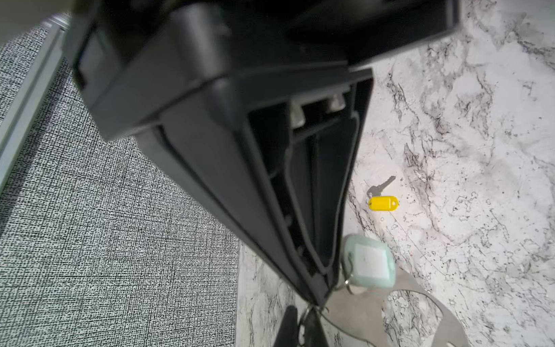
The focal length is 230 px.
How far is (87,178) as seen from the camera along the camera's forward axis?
1.750 feet

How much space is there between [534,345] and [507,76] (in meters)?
0.290

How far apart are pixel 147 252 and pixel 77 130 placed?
29.4cm

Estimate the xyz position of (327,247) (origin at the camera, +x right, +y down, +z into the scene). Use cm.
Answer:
(2.0, 2.7, 8.5)

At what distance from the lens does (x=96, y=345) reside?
1.471 feet

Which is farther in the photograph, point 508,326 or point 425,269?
point 425,269

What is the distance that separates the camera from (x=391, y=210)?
1.108 ft

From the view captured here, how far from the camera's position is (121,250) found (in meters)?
0.526

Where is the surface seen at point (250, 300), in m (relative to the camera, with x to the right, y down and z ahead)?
(-0.062, 0.292, 0.547)

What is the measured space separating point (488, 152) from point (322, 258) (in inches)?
12.29

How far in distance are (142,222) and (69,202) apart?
0.132m

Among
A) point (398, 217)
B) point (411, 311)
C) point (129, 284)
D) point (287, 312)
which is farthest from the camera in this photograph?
point (129, 284)

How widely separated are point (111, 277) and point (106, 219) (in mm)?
115

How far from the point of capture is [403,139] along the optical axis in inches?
14.02

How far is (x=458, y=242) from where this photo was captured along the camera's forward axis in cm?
26.1

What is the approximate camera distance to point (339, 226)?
85mm

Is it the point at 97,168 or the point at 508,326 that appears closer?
the point at 508,326

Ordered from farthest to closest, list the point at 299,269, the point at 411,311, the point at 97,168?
the point at 97,168, the point at 411,311, the point at 299,269

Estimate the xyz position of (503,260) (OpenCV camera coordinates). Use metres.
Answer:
(0.254, 0.091, 0.225)

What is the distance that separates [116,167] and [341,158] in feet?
2.086

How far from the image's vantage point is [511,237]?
22.5 cm

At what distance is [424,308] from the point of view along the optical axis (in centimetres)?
26.9
